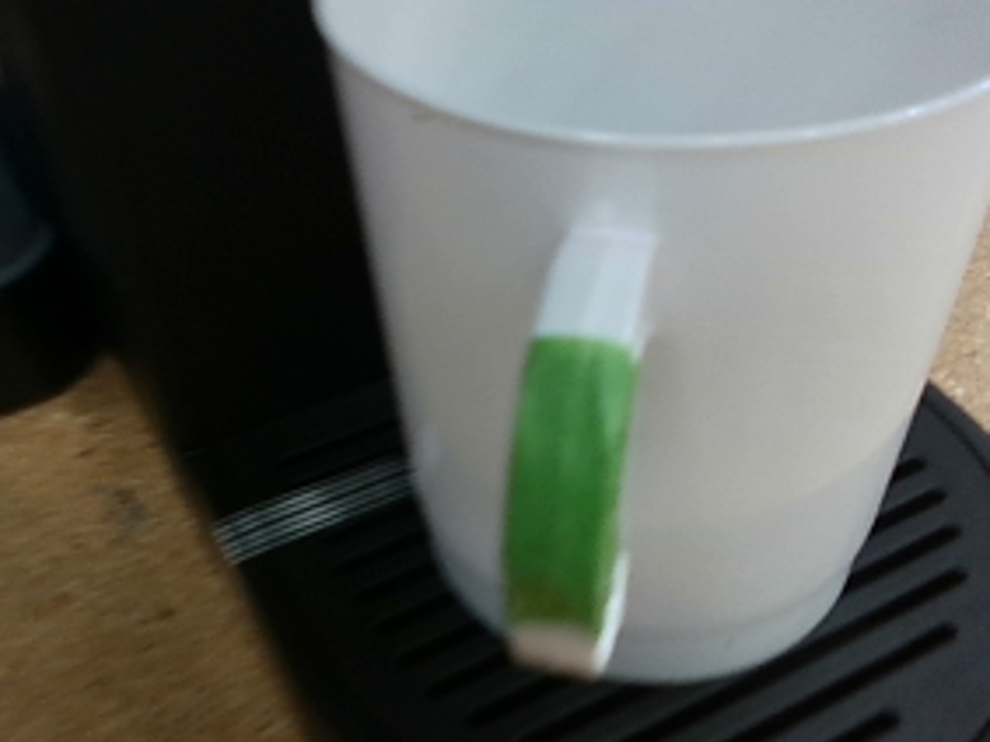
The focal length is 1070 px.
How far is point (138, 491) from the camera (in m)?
0.216
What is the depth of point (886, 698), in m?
0.140
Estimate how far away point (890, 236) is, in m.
0.097
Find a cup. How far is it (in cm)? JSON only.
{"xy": [673, 218], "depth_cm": 9.1}
